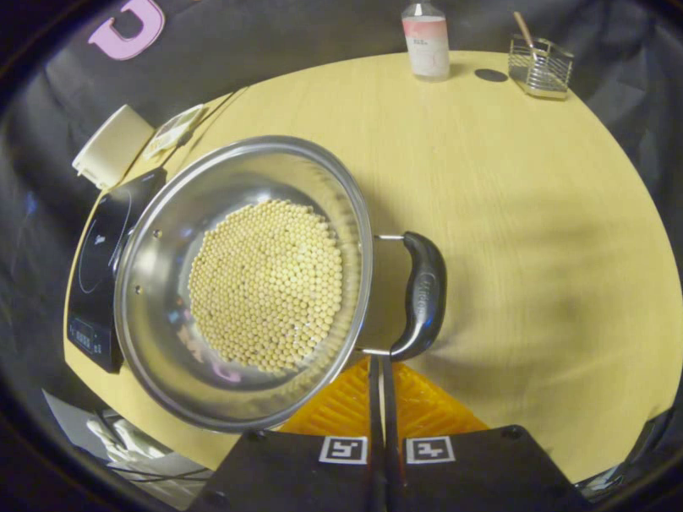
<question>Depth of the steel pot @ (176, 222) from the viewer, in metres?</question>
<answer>0.261 metres</answer>
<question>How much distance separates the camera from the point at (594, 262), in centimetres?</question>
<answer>16.0 centimetres</answer>
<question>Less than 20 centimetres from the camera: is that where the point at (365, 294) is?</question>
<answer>yes</answer>
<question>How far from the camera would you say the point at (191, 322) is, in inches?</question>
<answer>9.9 inches</answer>
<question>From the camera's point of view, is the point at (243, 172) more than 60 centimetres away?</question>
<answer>no</answer>
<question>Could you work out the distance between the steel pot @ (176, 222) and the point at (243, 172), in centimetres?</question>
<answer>10.1 centimetres</answer>
